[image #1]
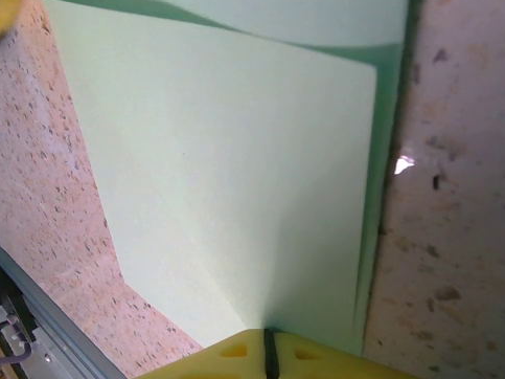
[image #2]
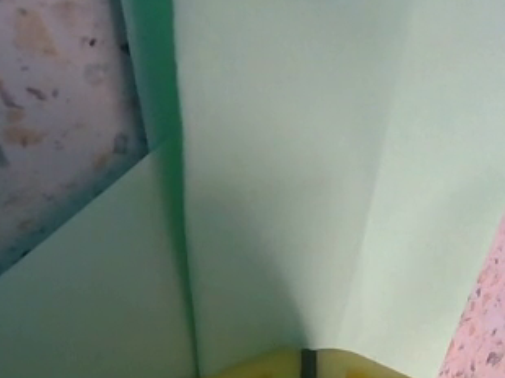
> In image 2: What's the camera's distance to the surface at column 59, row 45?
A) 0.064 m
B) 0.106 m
A
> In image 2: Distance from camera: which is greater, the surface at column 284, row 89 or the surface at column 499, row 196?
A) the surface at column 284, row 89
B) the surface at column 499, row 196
B
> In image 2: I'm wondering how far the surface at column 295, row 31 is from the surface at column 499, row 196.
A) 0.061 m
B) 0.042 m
A
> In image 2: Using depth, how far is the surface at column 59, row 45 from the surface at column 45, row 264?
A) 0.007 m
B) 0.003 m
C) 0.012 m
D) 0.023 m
D
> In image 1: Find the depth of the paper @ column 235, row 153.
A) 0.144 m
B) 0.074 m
B
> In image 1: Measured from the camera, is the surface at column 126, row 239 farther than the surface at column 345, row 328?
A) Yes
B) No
A
